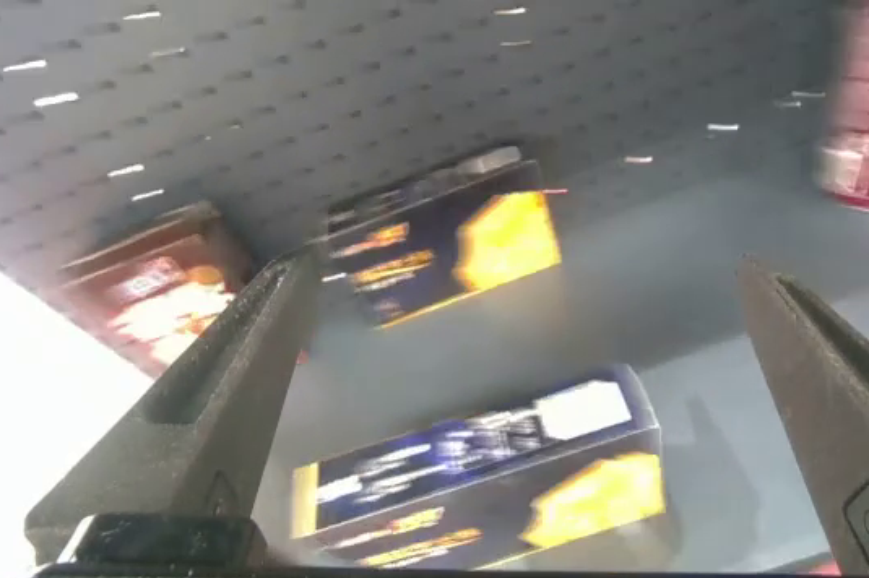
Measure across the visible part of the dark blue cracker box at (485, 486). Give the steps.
Physical size ≈ 17.1 cm
Endpoints: (306, 543), (657, 433)
Size in the image = √((657 − 306)² + (543 − 433)²) = 368 px
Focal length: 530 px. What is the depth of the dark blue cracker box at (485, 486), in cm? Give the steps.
Distance = focal length × physical size / size in the image = 530 × 17.1 / 368 = 24.6 cm
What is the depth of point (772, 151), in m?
0.457
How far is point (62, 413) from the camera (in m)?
0.480
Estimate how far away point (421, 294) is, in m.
0.440
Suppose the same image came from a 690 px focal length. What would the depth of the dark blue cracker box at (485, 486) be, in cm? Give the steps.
Distance = focal length × physical size / size in the image = 690 × 17.1 / 368 = 32.1 cm
